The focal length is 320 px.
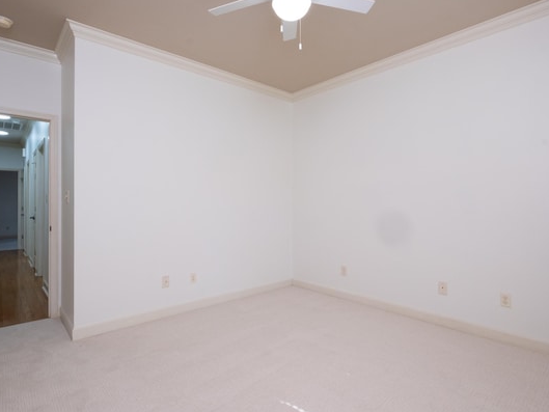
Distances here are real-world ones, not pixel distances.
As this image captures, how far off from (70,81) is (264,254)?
2849 millimetres

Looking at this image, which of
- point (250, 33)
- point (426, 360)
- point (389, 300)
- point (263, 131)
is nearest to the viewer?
point (426, 360)

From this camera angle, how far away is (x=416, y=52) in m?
3.21

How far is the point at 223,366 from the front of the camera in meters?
2.25

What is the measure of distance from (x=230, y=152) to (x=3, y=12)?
2294 millimetres

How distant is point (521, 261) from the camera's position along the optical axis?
266 cm

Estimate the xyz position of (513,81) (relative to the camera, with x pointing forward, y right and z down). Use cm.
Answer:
(270, 199, -104)

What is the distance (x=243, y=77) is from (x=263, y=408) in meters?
3.45

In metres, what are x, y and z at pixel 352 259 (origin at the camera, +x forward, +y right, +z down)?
(3.85, 0.94, 0.66)

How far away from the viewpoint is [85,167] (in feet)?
9.11

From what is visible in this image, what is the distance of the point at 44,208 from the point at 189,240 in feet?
9.01

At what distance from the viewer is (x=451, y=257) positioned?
9.96 feet

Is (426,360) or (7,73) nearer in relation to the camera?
(426,360)

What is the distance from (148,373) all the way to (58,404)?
1.72 ft

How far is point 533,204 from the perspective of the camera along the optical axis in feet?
8.52

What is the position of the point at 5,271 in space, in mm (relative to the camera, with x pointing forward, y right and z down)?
(5390, -4666, 1136)

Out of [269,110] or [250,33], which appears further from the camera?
[269,110]

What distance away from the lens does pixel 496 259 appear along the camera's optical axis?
2.78m

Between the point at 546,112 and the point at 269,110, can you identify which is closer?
the point at 546,112

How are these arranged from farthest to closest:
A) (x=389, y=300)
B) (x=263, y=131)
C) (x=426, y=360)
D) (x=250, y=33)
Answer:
(x=263, y=131)
(x=389, y=300)
(x=250, y=33)
(x=426, y=360)

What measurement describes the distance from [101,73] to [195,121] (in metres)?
1.00

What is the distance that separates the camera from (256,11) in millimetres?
2538

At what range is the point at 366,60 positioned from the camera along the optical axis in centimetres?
345
